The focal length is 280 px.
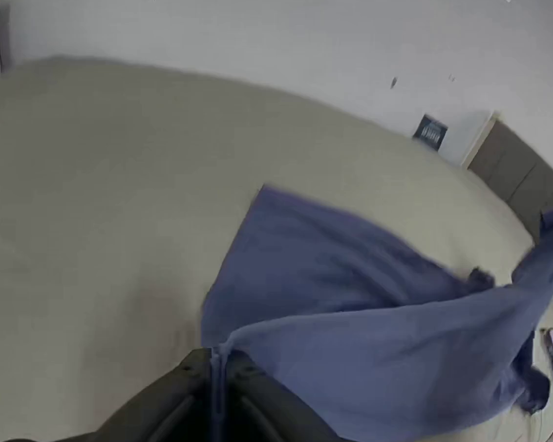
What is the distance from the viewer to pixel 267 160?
489mm

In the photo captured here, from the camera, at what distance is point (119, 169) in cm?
34.8

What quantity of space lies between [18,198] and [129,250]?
18.3cm

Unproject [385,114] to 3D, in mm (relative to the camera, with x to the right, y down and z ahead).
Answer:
(486, -456, 1107)

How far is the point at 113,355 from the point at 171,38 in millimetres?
1012

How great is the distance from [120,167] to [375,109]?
1058mm

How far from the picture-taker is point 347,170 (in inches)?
22.93

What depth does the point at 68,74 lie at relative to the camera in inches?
23.16

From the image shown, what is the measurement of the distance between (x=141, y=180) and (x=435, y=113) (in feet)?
4.215

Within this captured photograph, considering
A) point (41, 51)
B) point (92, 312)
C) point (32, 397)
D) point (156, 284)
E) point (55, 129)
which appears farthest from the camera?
point (41, 51)

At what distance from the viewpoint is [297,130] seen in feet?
2.173

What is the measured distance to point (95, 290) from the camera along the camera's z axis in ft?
0.714

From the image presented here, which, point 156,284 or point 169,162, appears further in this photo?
point 169,162

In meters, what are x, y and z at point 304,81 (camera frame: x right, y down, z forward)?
(0.123, -0.531, 0.984)

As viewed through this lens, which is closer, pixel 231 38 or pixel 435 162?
pixel 231 38

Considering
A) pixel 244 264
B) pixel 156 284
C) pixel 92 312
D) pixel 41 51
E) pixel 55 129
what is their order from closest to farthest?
pixel 92 312, pixel 156 284, pixel 244 264, pixel 55 129, pixel 41 51

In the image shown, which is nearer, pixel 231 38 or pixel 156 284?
pixel 156 284

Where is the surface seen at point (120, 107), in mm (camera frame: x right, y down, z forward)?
(-318, -249, 491)

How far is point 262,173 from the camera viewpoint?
0.452 metres

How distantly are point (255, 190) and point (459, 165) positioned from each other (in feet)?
4.015

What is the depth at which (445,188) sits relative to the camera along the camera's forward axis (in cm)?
78.4

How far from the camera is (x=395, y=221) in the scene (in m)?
0.493

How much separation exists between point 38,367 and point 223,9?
3.468 feet
